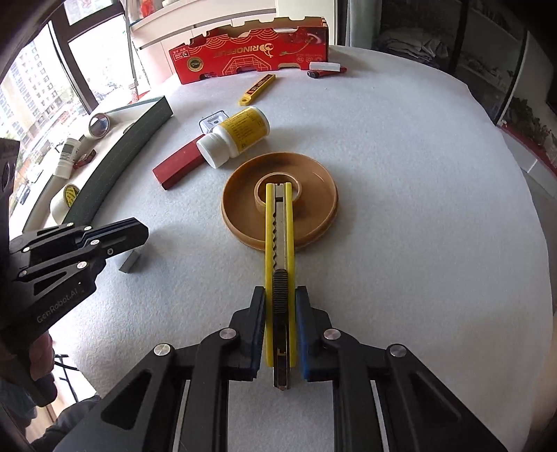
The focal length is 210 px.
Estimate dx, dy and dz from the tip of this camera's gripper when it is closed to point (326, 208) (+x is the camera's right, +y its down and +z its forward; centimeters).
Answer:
(3.1, -5.7, 1.8)

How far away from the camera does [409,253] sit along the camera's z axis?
0.13m

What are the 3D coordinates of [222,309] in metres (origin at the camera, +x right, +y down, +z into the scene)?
(-0.037, 0.046, 0.128)

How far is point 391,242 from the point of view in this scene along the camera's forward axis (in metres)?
0.14

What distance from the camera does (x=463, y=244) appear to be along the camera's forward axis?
13.0cm

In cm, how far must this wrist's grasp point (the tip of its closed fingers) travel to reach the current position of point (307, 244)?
3.8

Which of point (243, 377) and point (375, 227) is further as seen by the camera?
point (375, 227)

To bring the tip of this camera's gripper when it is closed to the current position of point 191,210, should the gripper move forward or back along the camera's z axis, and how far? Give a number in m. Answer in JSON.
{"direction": "forward", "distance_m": 0.036}

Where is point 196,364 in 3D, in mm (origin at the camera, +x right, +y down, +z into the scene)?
(-29, 44, 61)

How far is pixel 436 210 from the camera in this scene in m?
0.15

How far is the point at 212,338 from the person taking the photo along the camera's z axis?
7.5 centimetres

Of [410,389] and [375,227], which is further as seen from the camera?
[375,227]

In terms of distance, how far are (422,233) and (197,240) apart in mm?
170

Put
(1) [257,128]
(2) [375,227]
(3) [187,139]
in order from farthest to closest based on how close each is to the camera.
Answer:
(3) [187,139]
(1) [257,128]
(2) [375,227]

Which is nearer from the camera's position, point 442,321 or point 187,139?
point 442,321

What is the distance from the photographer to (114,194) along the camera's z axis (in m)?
0.19

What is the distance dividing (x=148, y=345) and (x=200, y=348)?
0.09 meters

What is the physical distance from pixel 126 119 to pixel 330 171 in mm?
372

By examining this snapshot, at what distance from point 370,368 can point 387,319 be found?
6.1 cm

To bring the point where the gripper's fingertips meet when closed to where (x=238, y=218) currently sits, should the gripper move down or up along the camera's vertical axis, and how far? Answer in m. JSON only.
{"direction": "up", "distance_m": 0.050}

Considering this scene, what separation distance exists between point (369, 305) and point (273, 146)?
0.16 metres

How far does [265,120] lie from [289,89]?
0.13 metres

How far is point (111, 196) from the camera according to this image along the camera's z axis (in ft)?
0.62

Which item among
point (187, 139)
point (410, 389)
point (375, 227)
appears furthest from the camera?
point (187, 139)

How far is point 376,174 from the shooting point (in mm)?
166

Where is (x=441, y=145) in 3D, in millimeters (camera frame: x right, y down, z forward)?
(187, -107, 181)

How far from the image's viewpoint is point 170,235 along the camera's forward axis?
15.6cm
